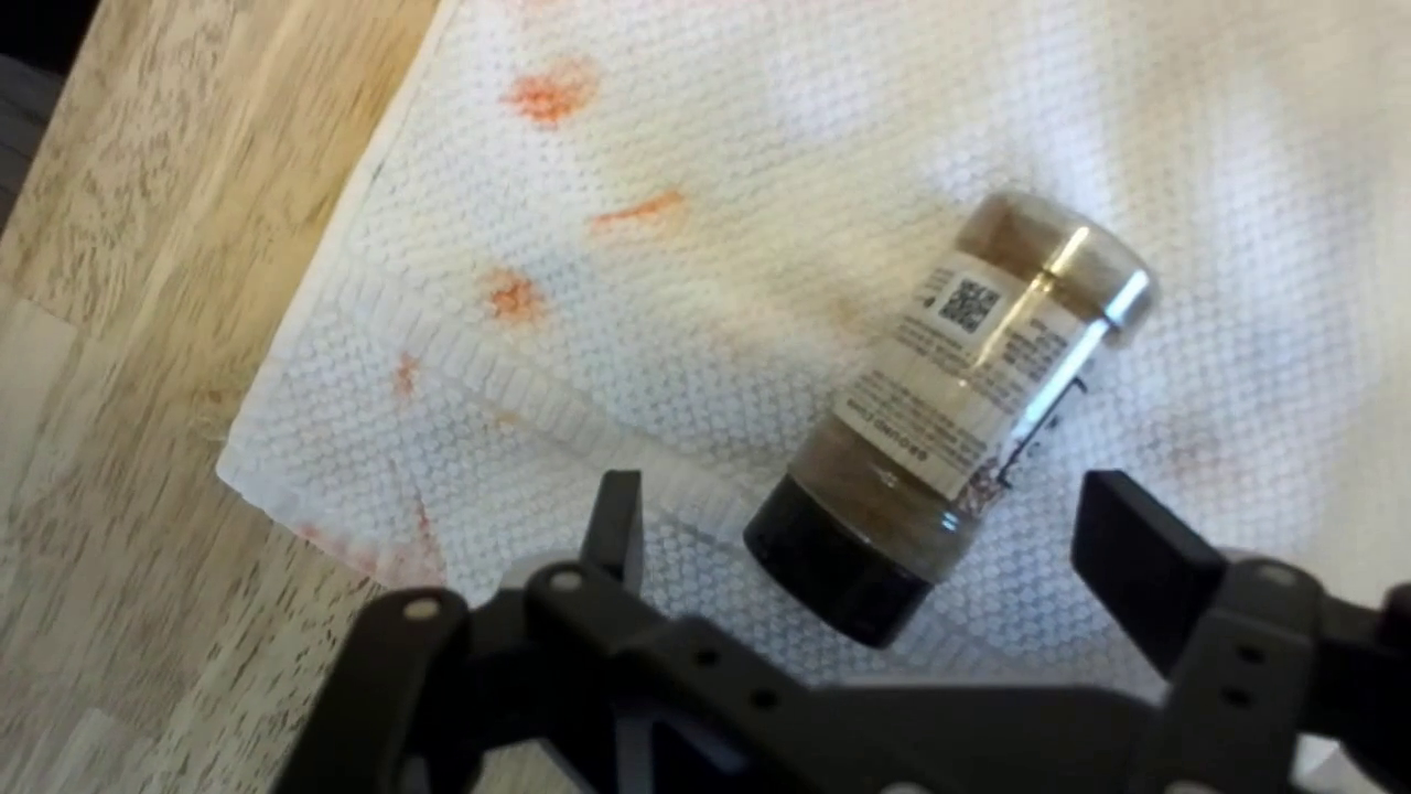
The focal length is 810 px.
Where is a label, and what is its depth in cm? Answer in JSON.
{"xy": [962, 387], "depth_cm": 17.1}
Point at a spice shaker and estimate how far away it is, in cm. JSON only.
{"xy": [1036, 293], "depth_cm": 16.9}
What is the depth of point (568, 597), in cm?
11.1
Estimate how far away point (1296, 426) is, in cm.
20.9
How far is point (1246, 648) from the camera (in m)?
0.092
